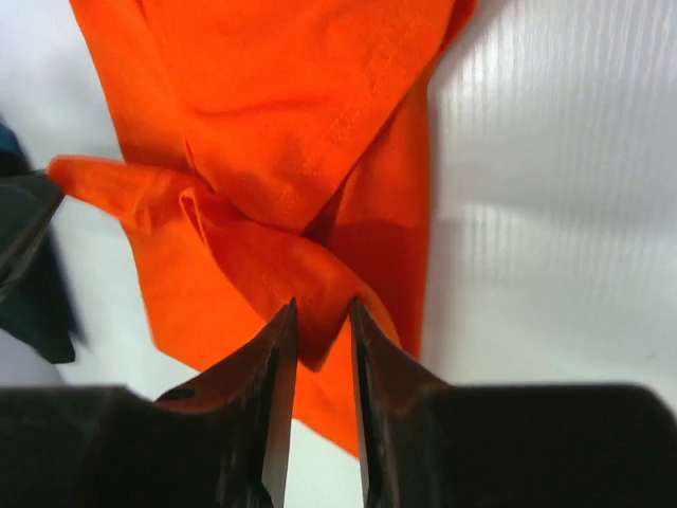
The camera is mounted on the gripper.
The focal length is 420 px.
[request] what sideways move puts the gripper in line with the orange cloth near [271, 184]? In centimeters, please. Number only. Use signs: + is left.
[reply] +2.7
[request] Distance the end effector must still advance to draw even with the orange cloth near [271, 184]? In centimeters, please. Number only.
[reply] 7.4
